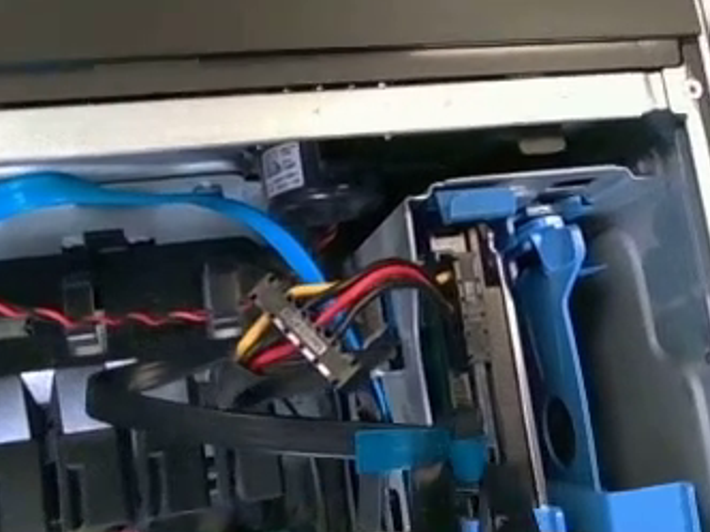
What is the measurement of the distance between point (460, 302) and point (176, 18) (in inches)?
3.42

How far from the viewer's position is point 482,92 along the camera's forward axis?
0.185 m

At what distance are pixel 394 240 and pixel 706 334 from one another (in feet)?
0.265

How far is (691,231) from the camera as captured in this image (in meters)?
0.203

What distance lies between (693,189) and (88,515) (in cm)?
17.6

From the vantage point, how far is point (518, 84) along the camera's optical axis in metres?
0.188

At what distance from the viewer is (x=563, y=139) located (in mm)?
197

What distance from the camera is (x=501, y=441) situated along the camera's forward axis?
0.191 metres

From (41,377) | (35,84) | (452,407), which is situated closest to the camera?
(35,84)

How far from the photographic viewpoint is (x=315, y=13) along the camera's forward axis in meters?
0.180

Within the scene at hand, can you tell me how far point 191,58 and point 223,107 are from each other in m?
0.012

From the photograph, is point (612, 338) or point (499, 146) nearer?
point (499, 146)

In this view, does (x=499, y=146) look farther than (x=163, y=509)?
No

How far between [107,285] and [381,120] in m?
0.093

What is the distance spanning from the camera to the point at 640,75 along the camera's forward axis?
19.4 cm

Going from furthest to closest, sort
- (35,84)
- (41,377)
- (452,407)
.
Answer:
(41,377), (452,407), (35,84)

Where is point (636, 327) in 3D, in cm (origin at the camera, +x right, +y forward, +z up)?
(8.0, 23.5, -1.8)

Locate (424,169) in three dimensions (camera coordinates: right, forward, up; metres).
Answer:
(0.017, 0.207, 0.024)

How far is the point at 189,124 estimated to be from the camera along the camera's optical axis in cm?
17.2

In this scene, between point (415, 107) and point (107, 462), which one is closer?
point (415, 107)

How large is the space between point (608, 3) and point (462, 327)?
3.30 inches

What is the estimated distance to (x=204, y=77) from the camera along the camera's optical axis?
0.173 m

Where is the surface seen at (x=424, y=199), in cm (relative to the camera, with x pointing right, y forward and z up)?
(1.6, 19.6, 1.5)
